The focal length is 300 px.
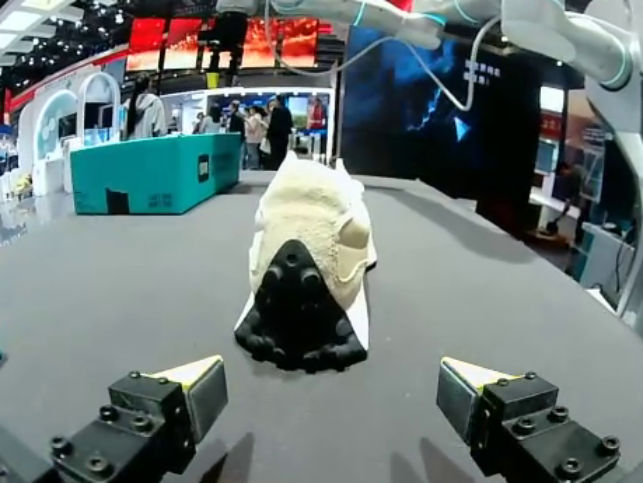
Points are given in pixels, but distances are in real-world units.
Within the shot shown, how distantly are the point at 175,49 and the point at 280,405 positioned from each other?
6.348 m

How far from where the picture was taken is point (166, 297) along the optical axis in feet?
0.799

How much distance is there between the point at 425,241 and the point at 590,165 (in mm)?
2977

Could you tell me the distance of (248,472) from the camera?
4.07 inches

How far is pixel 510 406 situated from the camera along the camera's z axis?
5.9 centimetres

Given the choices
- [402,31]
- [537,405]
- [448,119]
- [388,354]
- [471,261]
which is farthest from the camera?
[448,119]

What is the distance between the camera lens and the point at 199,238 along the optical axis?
387 millimetres

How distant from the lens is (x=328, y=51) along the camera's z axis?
4545 mm

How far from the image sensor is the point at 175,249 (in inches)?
13.60

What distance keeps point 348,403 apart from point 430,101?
2.439 metres

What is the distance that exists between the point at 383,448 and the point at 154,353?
160mm

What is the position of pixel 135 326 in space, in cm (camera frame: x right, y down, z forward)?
(-15.2, 6.6, 19.7)

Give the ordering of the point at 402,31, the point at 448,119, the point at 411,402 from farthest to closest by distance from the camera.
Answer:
1. the point at 448,119
2. the point at 402,31
3. the point at 411,402

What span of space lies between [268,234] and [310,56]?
5.538 meters

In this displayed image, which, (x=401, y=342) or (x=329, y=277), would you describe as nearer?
(x=329, y=277)

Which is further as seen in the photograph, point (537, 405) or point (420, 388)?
point (420, 388)

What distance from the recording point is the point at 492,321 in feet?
0.733

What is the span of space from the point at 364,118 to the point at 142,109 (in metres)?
2.080

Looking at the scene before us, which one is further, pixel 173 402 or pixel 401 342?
pixel 401 342

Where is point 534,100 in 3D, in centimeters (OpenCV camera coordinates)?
(195.8, -137.8, 201.5)

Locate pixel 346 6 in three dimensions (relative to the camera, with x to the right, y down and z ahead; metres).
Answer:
(0.047, -0.582, 0.558)

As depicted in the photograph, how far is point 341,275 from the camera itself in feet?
0.536

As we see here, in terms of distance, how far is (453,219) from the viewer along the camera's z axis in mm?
555
